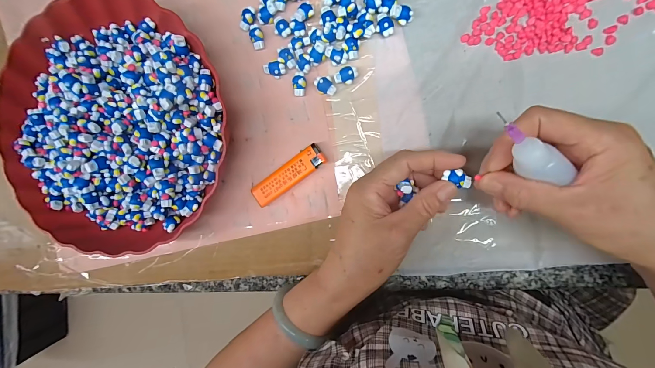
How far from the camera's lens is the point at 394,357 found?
0.197m

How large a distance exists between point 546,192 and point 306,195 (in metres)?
0.193

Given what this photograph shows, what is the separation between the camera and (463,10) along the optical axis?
0.826 ft

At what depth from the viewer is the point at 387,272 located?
21.1 cm

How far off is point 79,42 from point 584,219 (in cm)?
45.9

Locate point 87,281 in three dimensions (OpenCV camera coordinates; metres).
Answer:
(-0.288, 0.117, 0.348)

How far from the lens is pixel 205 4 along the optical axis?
29.9cm

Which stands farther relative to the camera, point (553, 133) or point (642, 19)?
point (642, 19)

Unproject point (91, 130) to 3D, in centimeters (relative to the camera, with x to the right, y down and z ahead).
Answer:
(-22.9, -5.2, 28.0)

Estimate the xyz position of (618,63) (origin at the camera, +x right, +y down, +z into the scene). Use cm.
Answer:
(23.8, -9.8, 23.6)

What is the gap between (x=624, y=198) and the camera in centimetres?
16.4

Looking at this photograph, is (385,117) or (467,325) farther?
(385,117)

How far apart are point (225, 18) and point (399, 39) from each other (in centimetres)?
17.6

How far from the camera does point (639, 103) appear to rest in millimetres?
236

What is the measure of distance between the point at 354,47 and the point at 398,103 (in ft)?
0.213

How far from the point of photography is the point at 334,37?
26.2 cm

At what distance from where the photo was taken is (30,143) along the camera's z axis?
30.9cm

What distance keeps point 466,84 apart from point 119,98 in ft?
1.080

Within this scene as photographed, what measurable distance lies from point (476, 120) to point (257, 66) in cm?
21.4

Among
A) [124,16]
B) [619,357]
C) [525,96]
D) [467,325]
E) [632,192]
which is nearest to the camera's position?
[632,192]

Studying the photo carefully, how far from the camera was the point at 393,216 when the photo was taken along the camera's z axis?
0.214m

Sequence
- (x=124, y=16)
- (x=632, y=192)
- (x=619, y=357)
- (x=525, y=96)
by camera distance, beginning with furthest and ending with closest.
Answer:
(x=619, y=357), (x=124, y=16), (x=525, y=96), (x=632, y=192)

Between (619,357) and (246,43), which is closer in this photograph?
(246,43)
